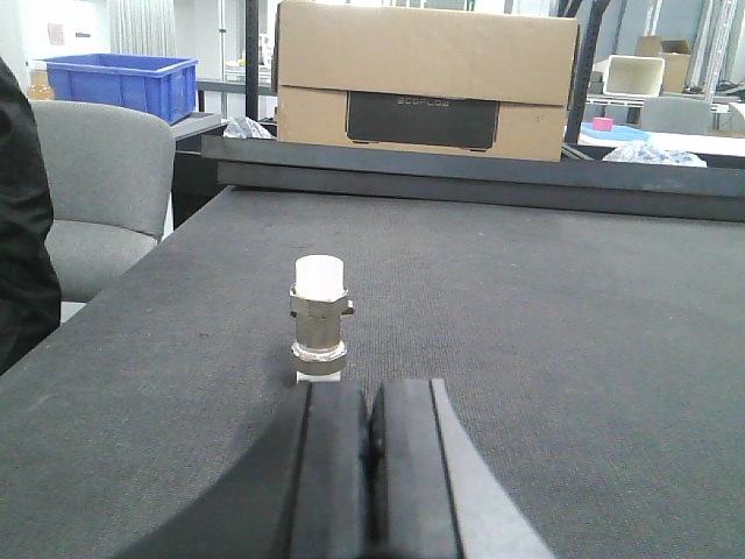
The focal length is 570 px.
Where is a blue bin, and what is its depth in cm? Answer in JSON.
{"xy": [116, 82], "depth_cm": 143.9}
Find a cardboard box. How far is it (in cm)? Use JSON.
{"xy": [424, 70], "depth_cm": 89.7}
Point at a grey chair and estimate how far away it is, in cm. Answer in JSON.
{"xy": [100, 174], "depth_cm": 110.5}
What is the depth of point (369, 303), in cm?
55.0
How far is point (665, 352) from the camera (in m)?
0.494
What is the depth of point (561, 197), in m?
0.931
